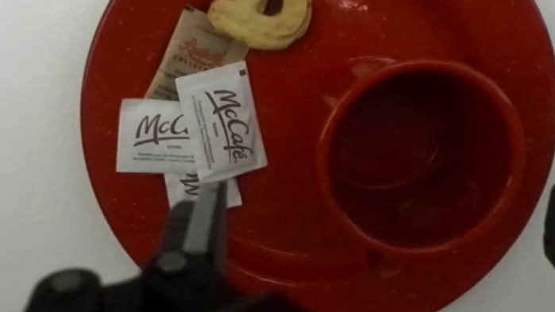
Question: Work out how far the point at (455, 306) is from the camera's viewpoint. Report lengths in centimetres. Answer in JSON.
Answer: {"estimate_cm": 36.4}

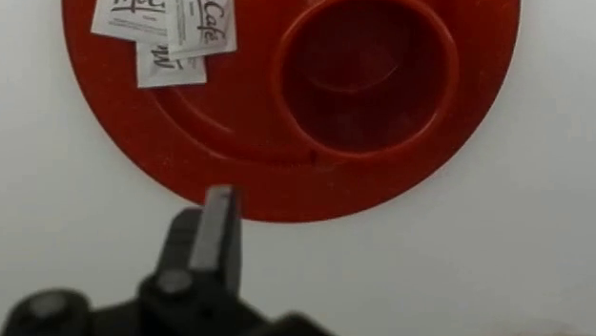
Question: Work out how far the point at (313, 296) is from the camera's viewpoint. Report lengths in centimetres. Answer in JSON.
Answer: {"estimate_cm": 50.6}

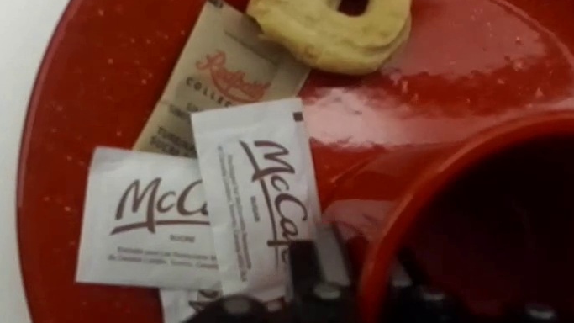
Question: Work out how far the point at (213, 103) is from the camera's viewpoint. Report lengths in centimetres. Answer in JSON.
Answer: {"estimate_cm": 19.8}

